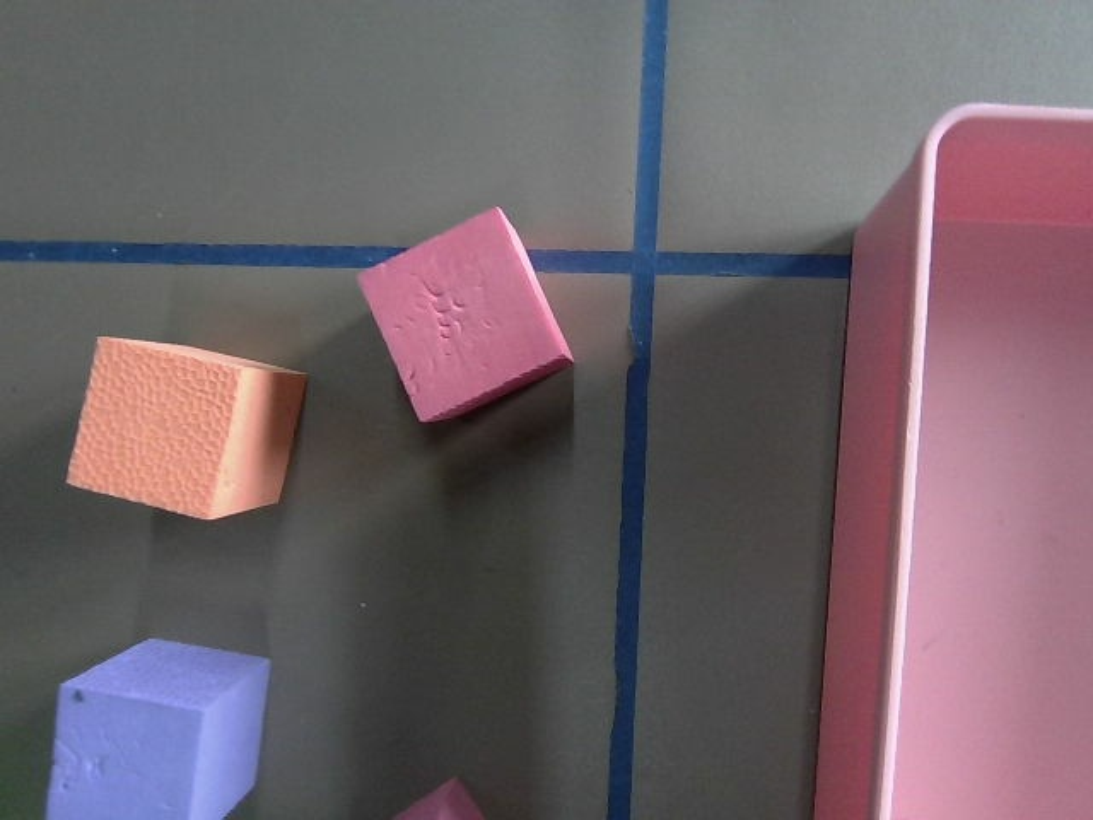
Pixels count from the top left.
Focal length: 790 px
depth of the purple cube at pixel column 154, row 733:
30.8 cm
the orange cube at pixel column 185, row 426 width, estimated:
8.4 cm
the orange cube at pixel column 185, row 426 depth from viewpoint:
30.2 cm
